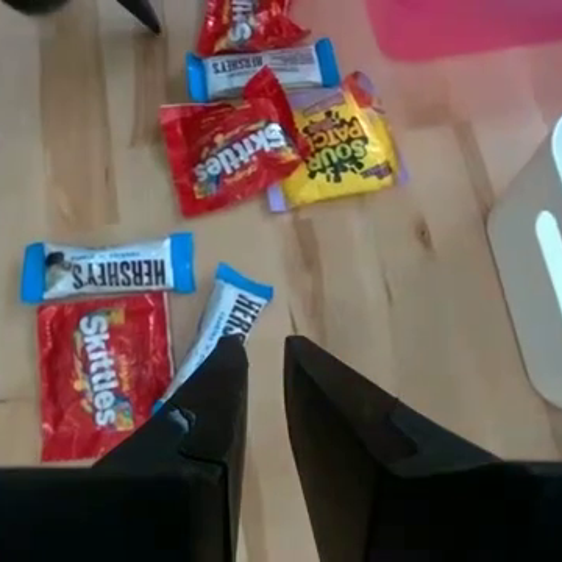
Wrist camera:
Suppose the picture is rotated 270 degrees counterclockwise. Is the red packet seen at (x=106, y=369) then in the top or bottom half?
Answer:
top
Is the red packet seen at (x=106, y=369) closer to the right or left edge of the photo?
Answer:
left
